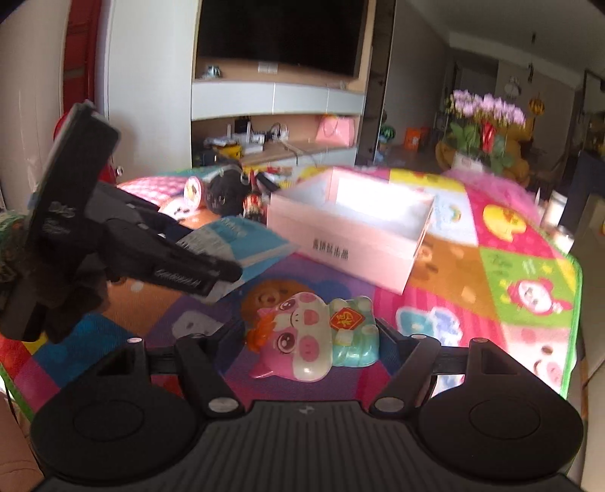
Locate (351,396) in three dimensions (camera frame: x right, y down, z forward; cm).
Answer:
(3.6, 11.4, 20.8)

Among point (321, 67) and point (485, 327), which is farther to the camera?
point (321, 67)

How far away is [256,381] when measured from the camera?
213 mm

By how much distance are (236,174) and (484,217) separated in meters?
0.518

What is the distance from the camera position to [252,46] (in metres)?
1.345

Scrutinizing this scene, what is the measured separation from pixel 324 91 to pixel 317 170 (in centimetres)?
157.7

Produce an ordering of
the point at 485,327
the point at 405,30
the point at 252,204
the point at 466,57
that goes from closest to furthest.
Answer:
the point at 485,327 → the point at 252,204 → the point at 405,30 → the point at 466,57

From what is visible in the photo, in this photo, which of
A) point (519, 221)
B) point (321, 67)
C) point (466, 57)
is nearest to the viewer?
point (519, 221)

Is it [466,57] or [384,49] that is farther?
[466,57]

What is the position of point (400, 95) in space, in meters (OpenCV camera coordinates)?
(1.334, -2.279, 3.390)

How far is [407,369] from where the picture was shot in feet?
0.237

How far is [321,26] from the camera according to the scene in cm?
160.9

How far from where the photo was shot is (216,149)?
1.529 metres

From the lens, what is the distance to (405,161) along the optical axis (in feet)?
10.312

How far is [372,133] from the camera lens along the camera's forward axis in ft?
8.746

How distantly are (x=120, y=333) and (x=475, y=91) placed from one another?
6.401m

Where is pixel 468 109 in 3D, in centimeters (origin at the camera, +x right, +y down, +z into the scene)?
(73.3, -65.9, 99.6)

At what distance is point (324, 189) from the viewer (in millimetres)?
473

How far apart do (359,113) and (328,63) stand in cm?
57.6

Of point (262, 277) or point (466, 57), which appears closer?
point (262, 277)

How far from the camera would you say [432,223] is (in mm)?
528

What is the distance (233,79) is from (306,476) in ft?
5.418

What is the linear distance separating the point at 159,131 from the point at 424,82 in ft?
14.610
